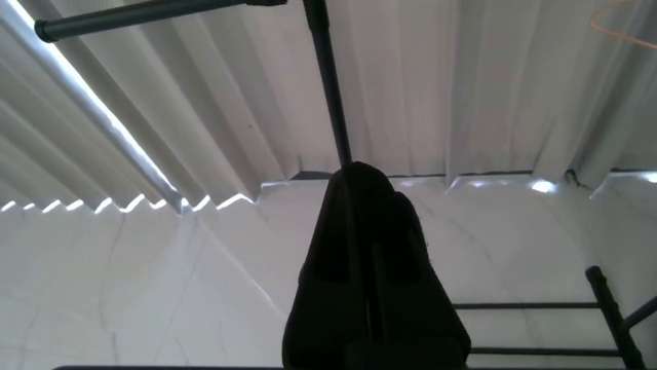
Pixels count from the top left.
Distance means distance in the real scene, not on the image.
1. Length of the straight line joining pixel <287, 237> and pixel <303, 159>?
38 cm
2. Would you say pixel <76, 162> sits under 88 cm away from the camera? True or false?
false
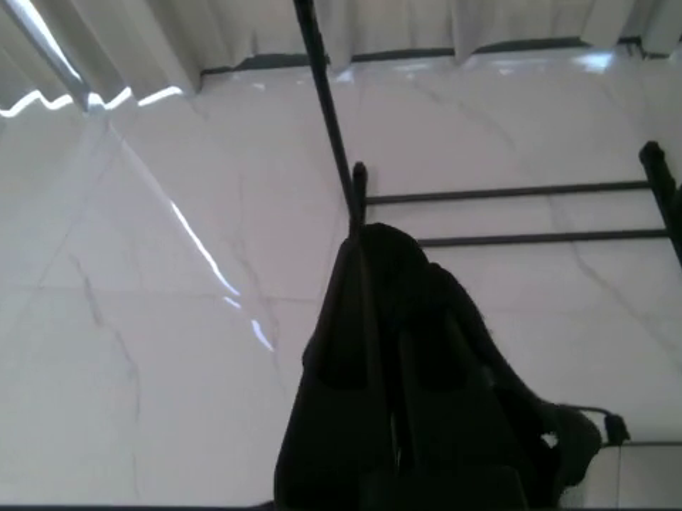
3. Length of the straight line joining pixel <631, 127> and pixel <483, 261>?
58 cm
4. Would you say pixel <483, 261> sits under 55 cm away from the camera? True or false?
false
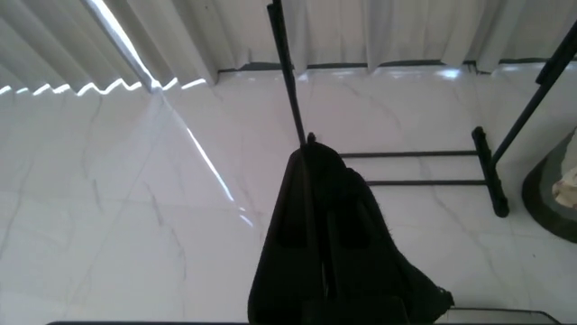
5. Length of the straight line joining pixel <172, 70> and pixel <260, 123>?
60 cm
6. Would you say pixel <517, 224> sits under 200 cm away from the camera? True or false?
true
